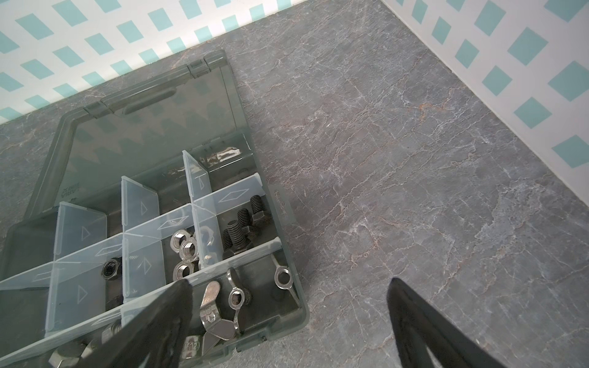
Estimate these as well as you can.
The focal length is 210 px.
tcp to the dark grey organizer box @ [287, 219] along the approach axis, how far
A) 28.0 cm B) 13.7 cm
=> B
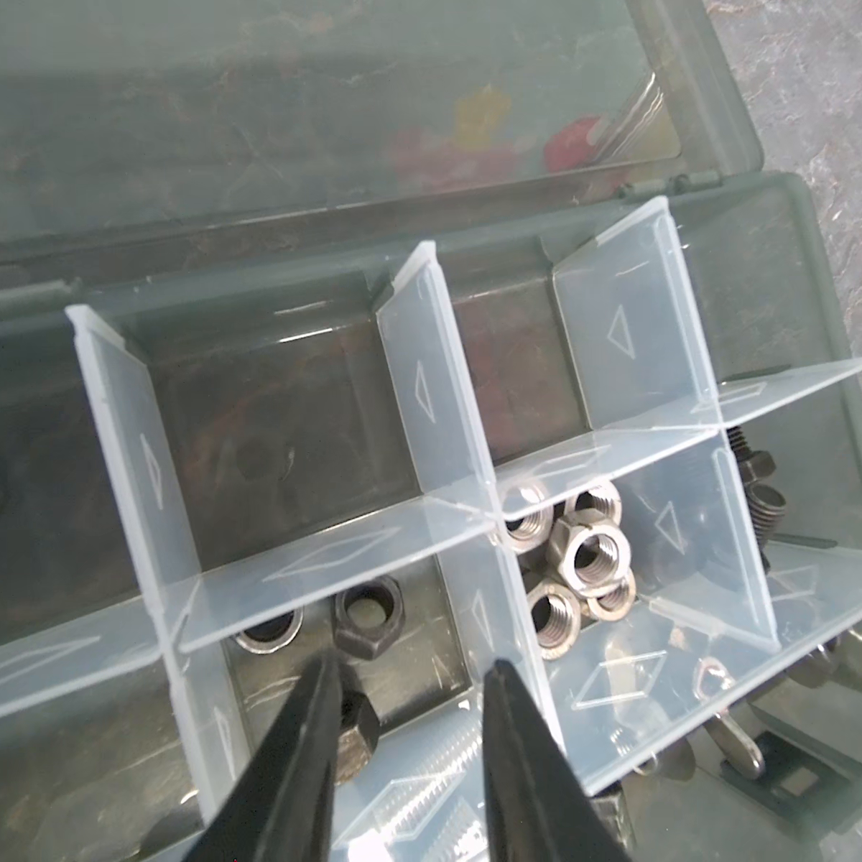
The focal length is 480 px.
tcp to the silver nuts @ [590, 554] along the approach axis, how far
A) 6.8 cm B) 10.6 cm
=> A
